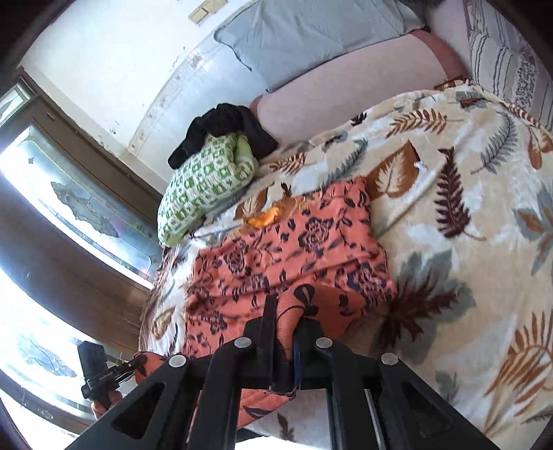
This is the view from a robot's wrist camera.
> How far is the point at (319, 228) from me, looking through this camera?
The point at (319, 228) lies at roughly 15.1 inches from the camera.
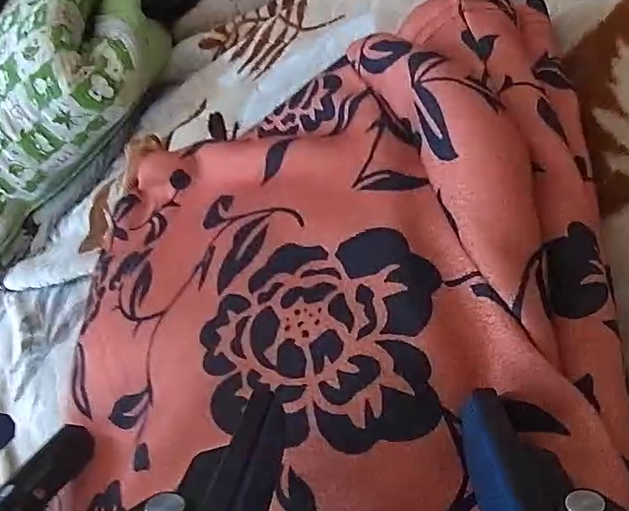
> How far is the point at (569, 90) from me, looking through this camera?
The point at (569, 90) lies at roughly 6.4 inches from the camera.
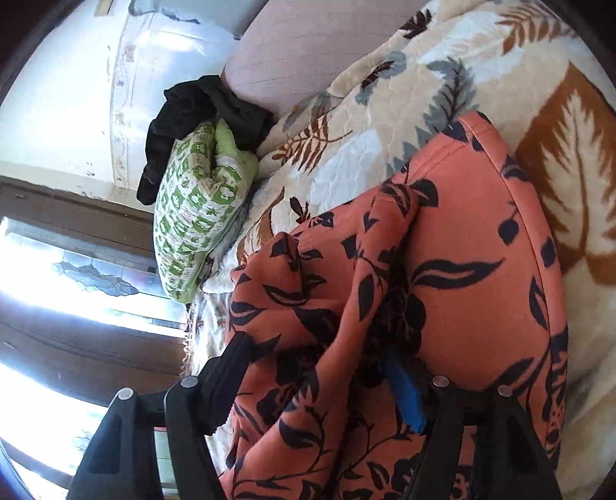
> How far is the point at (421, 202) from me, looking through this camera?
The point at (421, 202) lies at roughly 4.8 inches from the camera.
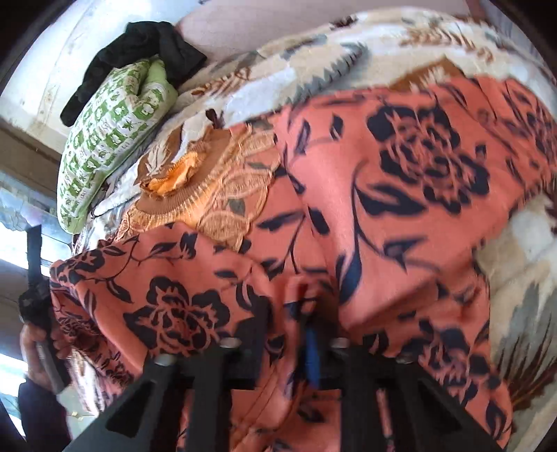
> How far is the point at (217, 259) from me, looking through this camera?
The point at (217, 259) lies at roughly 6.0 inches from the camera.
